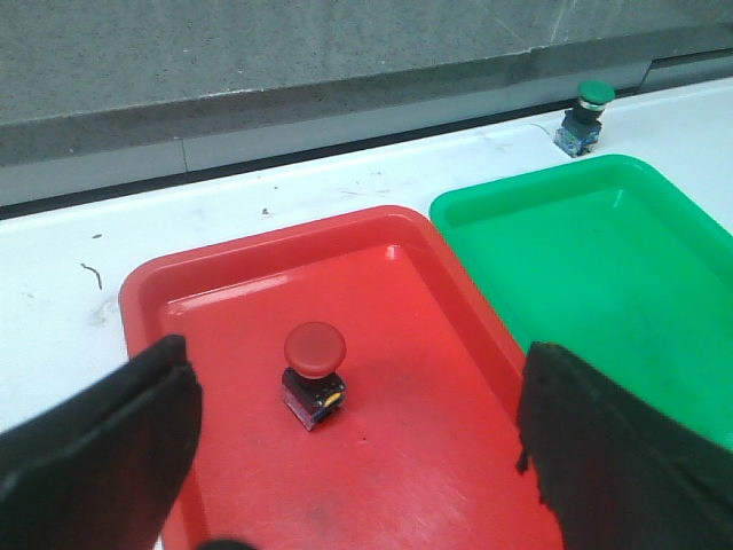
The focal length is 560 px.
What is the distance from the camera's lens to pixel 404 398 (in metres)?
0.41

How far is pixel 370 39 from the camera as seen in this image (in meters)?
0.58

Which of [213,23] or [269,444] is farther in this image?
[213,23]

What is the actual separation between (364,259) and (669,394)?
264mm

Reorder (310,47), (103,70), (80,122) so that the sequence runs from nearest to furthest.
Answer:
(80,122) < (103,70) < (310,47)

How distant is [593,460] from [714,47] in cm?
80.3

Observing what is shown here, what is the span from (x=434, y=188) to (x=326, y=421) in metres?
0.28

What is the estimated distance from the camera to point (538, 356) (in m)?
0.10

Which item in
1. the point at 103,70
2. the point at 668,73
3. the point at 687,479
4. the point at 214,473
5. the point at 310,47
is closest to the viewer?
the point at 687,479

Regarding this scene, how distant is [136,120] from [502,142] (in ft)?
1.27

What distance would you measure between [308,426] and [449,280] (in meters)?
0.17

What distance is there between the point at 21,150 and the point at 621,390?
50.7cm

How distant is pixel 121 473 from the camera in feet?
0.26

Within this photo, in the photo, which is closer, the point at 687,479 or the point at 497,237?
the point at 687,479

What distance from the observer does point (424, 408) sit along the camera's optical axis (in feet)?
1.34

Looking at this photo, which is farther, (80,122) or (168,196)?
(168,196)

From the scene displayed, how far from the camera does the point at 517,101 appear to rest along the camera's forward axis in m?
0.66

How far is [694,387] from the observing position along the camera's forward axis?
439 mm

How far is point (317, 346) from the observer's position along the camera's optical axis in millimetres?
348

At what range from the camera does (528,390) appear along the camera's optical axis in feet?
0.35

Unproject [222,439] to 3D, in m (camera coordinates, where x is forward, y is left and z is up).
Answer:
(0.380, 0.097, -0.128)

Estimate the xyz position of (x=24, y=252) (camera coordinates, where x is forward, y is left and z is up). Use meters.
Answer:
(0.478, 0.289, -0.003)

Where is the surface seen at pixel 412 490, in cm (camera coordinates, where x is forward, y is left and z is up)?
(36.8, -3.0, -15.7)
